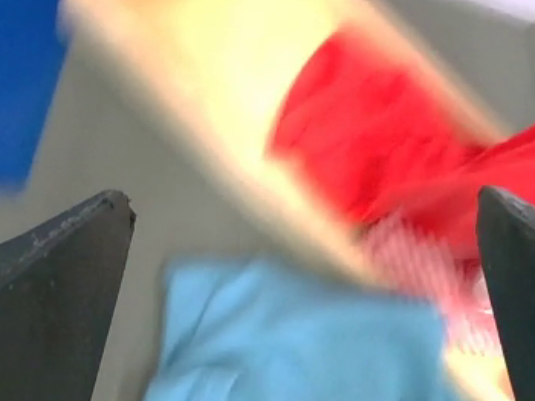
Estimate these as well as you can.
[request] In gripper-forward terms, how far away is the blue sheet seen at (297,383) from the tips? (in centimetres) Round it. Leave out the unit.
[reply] 6
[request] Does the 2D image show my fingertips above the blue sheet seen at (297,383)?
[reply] yes
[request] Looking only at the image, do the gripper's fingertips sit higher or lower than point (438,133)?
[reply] lower
